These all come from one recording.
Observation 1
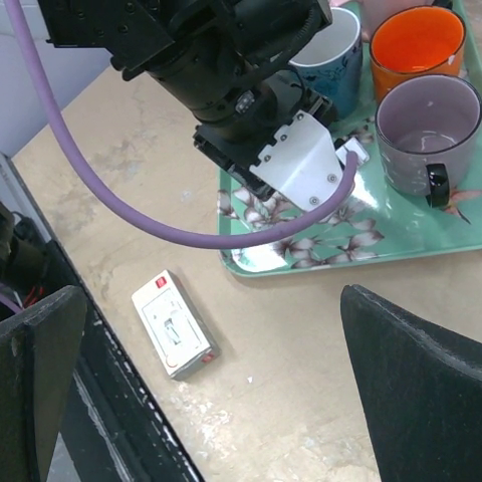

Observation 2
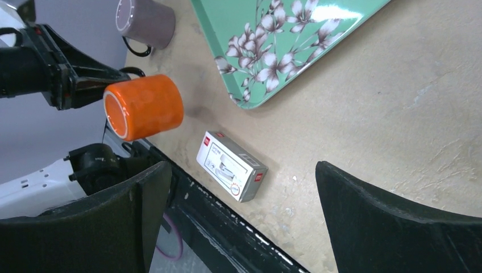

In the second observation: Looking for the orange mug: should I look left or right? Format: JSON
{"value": "left"}

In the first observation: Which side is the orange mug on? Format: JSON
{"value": "right"}

